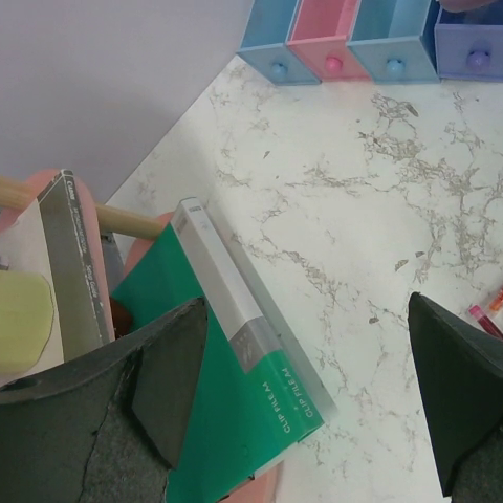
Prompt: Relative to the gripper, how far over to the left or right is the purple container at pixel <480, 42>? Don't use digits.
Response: Right six inches.

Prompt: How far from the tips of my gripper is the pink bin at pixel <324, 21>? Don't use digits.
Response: Seventeen inches.

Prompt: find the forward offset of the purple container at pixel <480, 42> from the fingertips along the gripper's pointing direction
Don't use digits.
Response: Ten inches.

